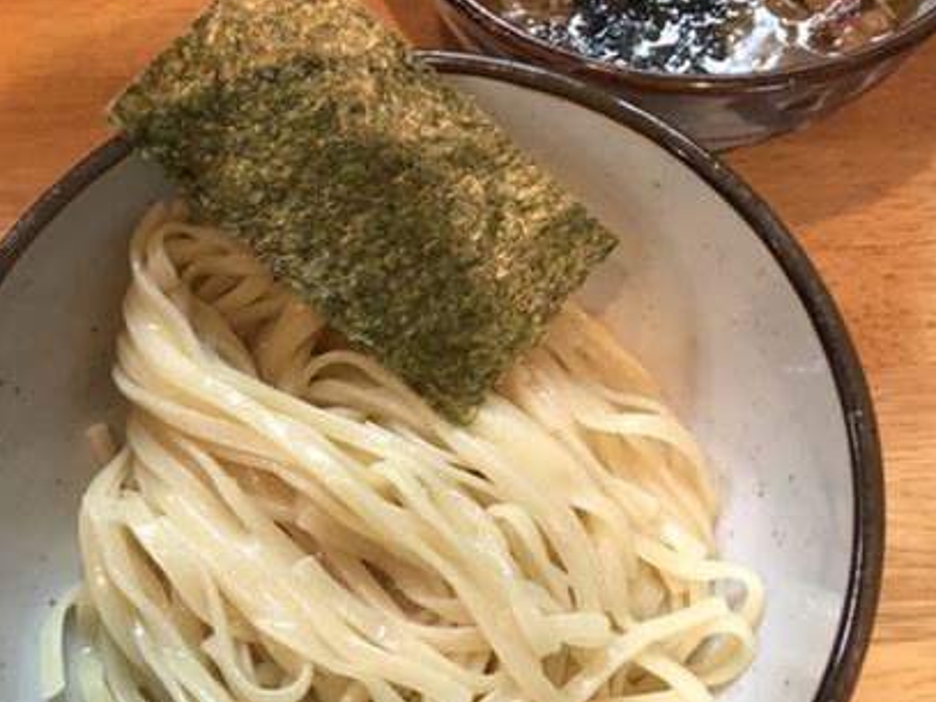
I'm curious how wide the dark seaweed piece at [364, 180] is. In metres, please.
About 0.053 metres across.
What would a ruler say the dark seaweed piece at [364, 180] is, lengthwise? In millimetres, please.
Maybe 97 millimetres.
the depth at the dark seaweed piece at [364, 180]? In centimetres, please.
About 44.3 centimetres.
